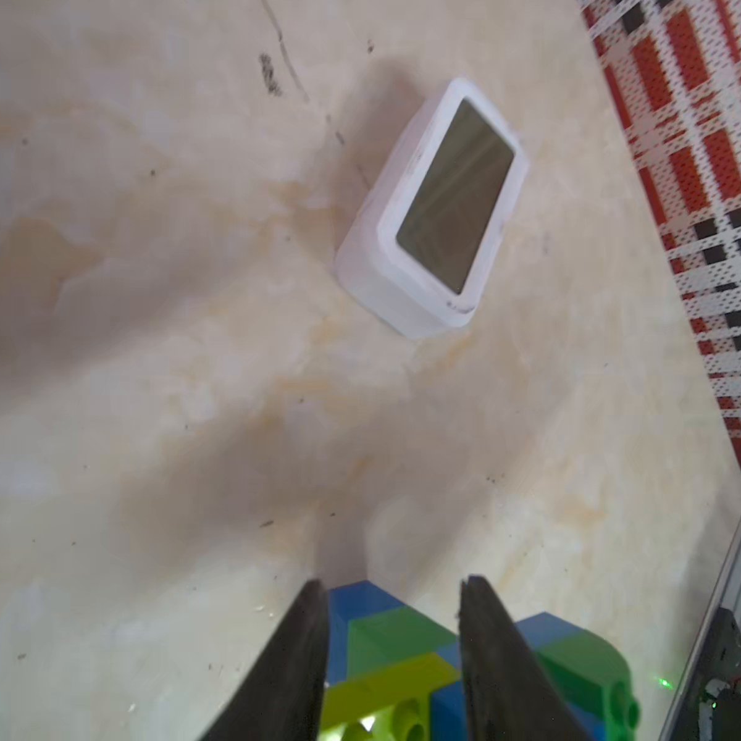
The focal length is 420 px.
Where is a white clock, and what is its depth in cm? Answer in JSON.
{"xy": [441, 199], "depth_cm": 22.4}
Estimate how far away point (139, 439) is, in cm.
17.7
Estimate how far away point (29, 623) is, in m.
0.151
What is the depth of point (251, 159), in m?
0.217
